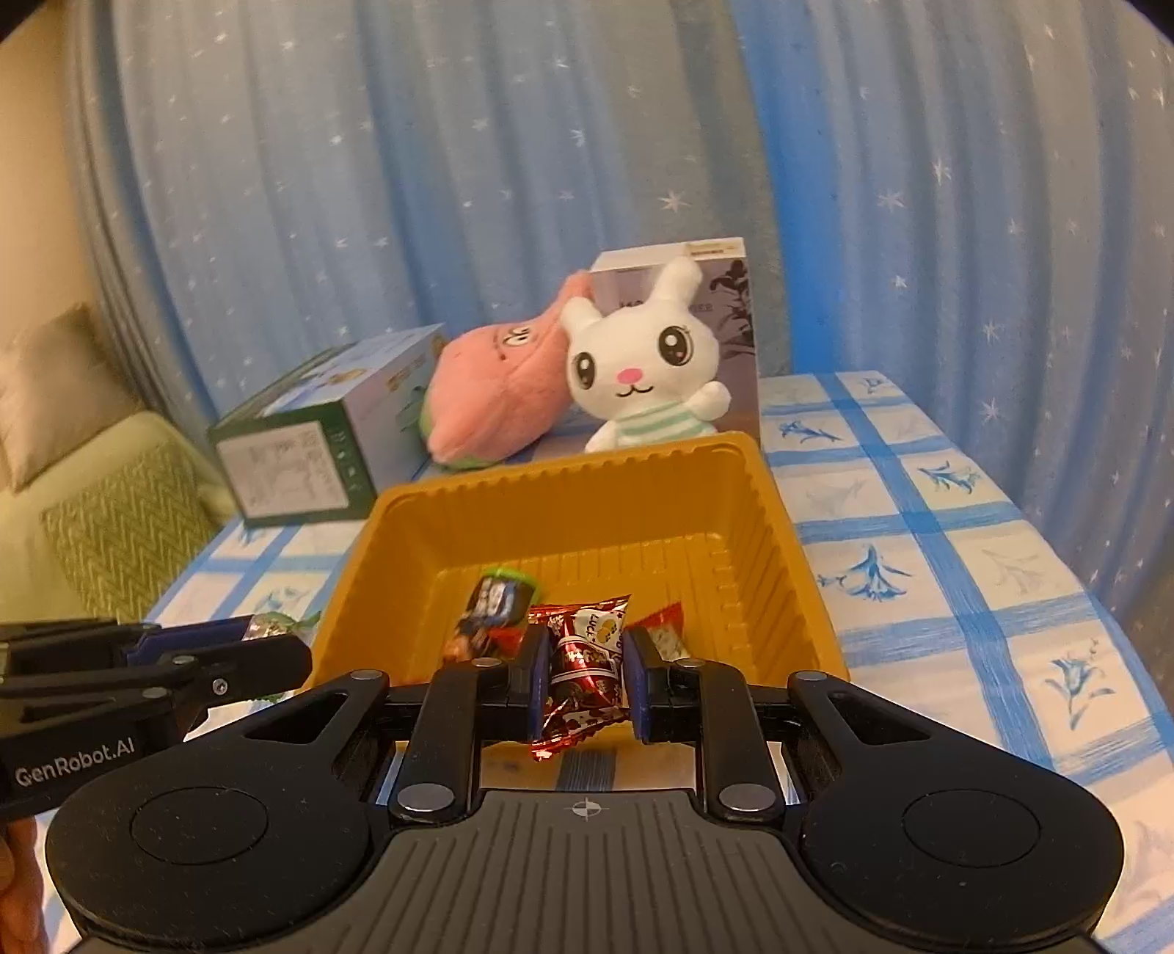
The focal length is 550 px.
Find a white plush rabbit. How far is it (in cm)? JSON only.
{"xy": [646, 360], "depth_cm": 38.8}
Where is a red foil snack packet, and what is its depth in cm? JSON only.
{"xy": [582, 661], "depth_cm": 13.2}
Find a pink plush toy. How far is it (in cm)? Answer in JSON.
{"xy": [498, 382], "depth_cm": 50.1}
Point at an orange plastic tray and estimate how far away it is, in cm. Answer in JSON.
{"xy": [410, 558], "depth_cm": 38.8}
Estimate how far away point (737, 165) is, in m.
0.512
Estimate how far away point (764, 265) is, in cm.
57.7
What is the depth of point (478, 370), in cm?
50.7
